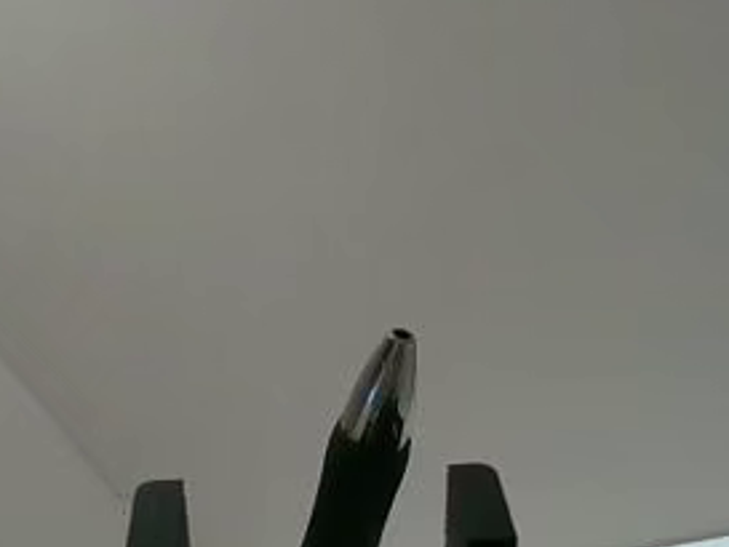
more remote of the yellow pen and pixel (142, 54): Not visible.
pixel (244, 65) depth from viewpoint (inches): 21
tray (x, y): Not in the image.
